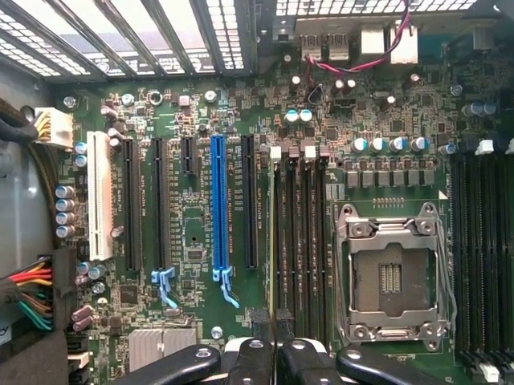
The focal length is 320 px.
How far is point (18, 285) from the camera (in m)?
0.178
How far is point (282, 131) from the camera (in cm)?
22.1
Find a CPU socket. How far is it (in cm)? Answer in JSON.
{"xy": [391, 268], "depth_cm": 21.7}
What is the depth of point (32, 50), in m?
0.175
